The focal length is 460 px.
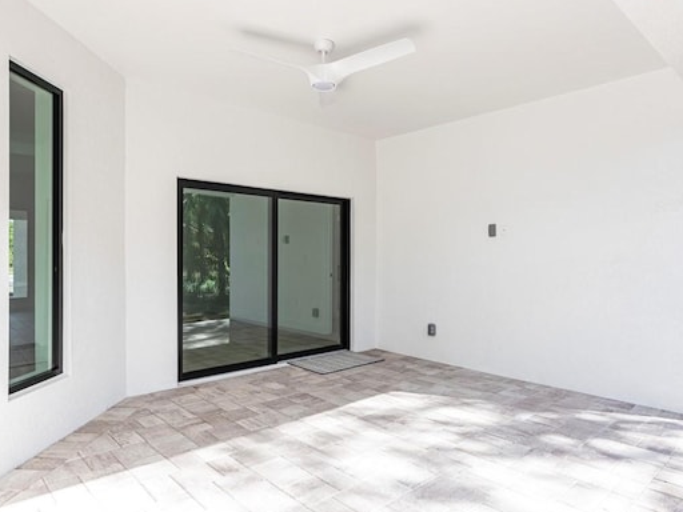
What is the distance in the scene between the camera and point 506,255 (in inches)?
179

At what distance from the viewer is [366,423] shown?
324 cm

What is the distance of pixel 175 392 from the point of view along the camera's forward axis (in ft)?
12.6

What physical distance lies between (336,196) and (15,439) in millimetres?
3803

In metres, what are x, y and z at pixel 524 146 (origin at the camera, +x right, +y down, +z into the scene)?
(1.73, -1.04, 4.40)

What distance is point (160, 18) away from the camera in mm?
2719

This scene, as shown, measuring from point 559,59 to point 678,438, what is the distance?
2700mm

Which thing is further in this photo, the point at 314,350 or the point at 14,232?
the point at 314,350

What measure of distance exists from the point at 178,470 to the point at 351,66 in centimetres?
259

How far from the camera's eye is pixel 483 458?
8.95 feet

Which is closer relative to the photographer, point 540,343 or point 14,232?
point 14,232

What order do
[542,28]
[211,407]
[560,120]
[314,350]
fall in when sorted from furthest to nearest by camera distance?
[314,350]
[560,120]
[211,407]
[542,28]

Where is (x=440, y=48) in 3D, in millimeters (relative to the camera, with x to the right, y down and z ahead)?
(683, -1435, 3181)

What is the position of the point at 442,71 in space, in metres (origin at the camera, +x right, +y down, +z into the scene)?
(0.78, -1.43, 3.57)

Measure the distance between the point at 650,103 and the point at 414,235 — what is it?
2.50 meters

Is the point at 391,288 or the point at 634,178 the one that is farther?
the point at 391,288

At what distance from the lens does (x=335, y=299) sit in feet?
18.4

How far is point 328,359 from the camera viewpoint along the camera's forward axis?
16.7 feet

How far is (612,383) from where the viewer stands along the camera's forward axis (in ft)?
12.7

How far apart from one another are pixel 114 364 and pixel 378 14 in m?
3.14

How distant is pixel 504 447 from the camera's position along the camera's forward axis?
2875 mm

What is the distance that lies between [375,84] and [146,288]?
102 inches

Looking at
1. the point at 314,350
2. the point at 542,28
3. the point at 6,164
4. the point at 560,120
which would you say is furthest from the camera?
the point at 314,350
